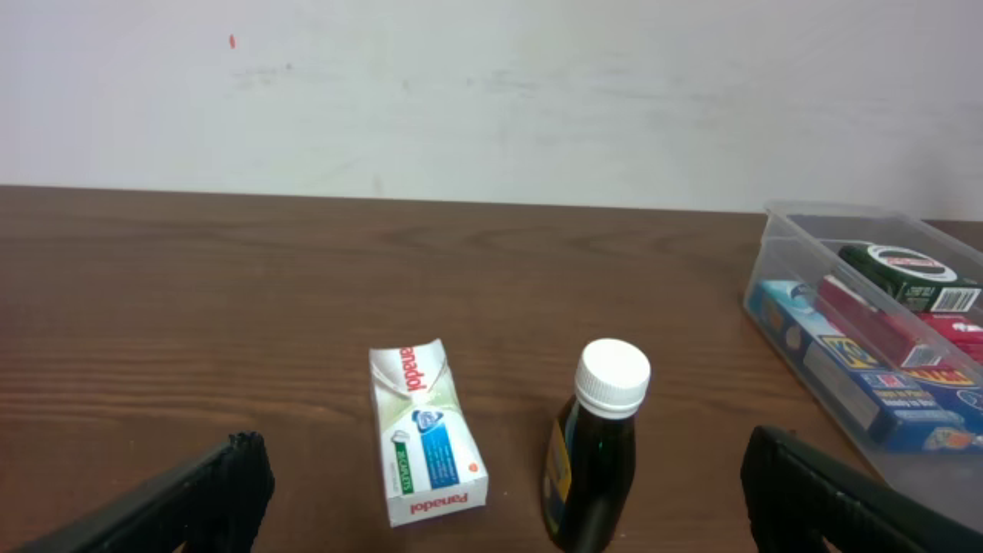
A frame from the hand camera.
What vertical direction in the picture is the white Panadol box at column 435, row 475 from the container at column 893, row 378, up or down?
Down
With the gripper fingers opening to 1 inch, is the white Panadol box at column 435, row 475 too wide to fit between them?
Yes
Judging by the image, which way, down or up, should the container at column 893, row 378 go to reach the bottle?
Down
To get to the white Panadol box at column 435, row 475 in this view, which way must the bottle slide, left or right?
Left
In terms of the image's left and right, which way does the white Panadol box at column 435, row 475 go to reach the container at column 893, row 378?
Right
